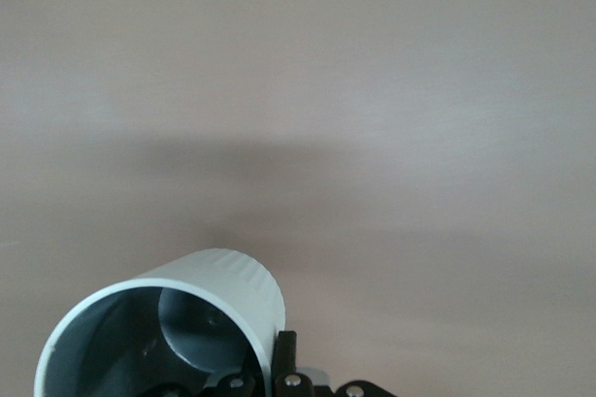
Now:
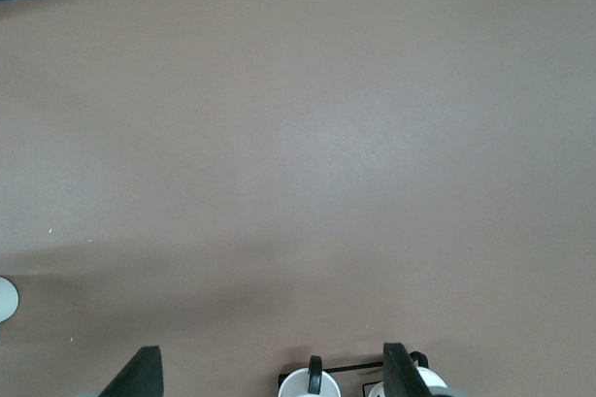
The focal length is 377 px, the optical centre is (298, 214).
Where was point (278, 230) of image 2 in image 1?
[309, 310]
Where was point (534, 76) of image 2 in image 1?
out of view
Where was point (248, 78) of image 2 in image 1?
[322, 23]
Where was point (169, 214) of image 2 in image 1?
[133, 237]
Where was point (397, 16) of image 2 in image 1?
out of view
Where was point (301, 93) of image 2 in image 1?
[417, 77]
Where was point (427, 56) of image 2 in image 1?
out of view
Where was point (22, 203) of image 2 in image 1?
out of view
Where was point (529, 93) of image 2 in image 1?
out of view
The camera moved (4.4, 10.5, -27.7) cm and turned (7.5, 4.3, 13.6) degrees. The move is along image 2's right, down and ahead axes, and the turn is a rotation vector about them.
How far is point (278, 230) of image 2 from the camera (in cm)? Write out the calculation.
Match in image 1: (309, 310)
Lens distortion: small
Corrected for the turn = (309, 310) rotated by (-7.5, -4.3, -13.6) degrees = (310, 362)
Disparity in y = 362 - 230 = 132 px
Pixels from centre = 362 - 214 = 148 px
Depth = (focal length · move down - pixels from centre · move ahead) / disparity = (377 · 10.5 - 148 · (-27.7)) / 132 = (3958.5 - (-4099.6)) / 132 = 8058.1 / 132 = 61.0 cm
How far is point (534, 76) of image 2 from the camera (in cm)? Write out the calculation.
Match in image 1: out of view, so can't triangulate
Depth by eye ≈ 58.9 cm
